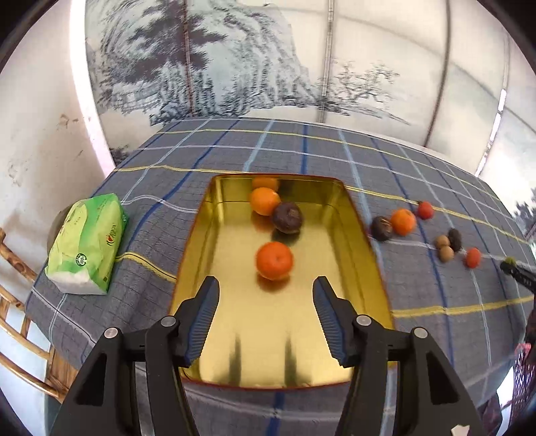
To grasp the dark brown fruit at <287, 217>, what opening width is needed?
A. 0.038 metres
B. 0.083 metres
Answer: A
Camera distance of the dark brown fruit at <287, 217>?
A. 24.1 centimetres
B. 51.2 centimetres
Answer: A
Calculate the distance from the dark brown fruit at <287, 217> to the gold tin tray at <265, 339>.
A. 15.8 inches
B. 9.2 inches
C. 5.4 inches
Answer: C
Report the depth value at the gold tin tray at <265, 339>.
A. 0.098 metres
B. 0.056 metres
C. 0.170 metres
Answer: C
